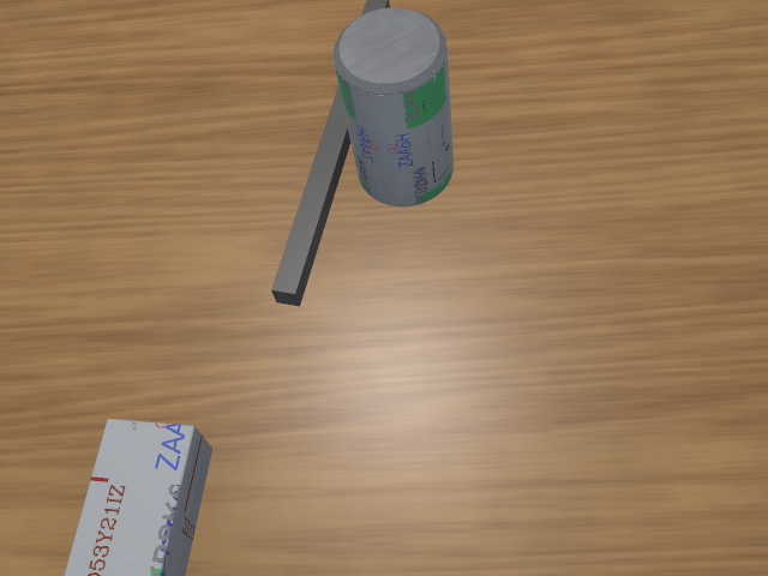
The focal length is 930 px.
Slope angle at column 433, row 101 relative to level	90 deg
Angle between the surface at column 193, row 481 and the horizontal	90 deg
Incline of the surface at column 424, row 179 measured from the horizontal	90 deg
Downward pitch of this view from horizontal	61 deg
